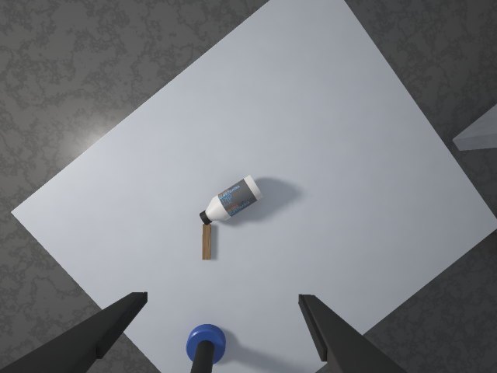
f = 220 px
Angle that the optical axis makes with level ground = 85°
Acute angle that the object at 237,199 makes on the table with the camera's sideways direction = 32°
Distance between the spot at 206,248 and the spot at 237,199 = 5.7 in
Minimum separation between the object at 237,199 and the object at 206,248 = 0.4 in
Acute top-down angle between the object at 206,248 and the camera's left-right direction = 88°
